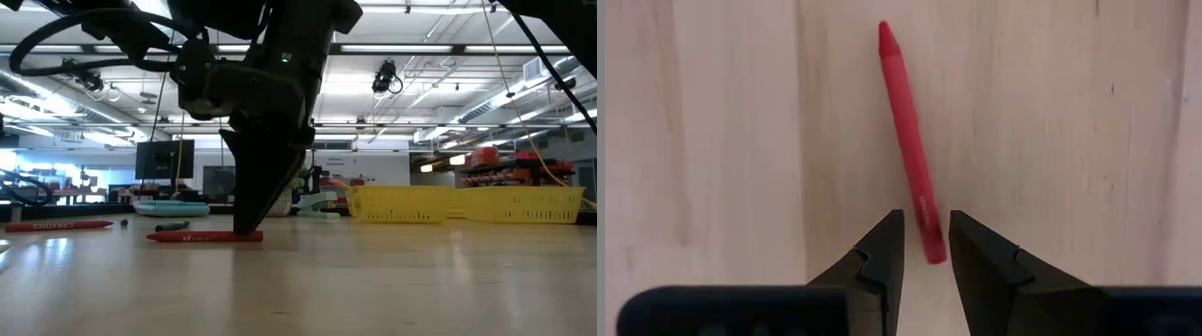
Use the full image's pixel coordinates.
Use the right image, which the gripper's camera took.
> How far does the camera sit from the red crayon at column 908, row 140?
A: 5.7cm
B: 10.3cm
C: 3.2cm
B
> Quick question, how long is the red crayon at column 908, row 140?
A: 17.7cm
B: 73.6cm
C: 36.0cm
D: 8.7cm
D
